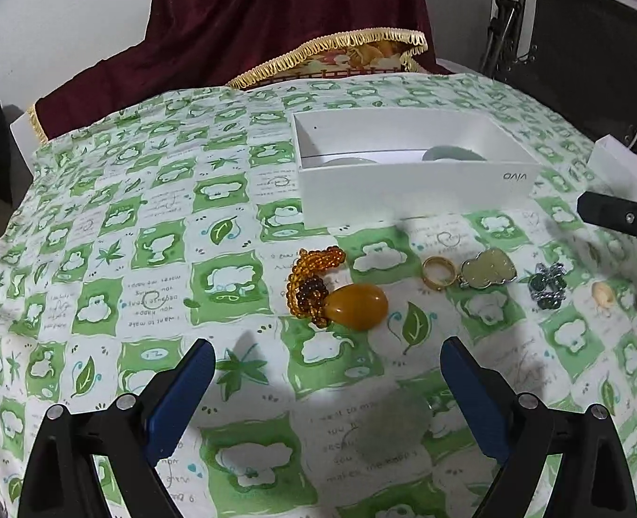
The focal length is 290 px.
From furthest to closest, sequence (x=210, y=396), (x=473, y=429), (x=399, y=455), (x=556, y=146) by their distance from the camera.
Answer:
(x=556, y=146)
(x=210, y=396)
(x=399, y=455)
(x=473, y=429)

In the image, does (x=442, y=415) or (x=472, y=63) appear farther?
(x=472, y=63)

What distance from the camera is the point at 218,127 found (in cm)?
31.4

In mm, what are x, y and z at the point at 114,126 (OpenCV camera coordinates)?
(-334, -215, 348)

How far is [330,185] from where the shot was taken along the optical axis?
0.541 ft

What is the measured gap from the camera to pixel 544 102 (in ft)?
1.567

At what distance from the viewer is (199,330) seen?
0.460ft

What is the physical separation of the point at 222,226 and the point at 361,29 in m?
0.422

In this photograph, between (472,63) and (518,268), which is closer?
(518,268)

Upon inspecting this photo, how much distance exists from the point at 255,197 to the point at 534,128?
0.410 meters

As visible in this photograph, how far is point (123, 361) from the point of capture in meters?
0.125

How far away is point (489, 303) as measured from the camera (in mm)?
144

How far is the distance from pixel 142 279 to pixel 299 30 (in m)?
0.439

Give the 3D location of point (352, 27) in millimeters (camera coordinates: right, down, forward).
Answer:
(52, -381, 360)

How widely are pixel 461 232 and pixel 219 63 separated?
431mm

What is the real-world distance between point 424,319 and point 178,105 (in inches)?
17.83

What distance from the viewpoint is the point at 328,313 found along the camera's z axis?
0.138 metres

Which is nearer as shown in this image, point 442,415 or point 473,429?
point 473,429

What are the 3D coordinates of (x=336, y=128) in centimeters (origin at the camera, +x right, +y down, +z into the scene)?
(1.5, -11.2, 23.0)

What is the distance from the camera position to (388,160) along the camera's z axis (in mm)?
242

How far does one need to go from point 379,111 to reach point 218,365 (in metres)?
0.225

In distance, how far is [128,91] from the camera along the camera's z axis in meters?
0.319

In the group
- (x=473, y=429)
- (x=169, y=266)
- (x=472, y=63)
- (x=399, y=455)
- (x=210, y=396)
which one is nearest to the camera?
(x=473, y=429)
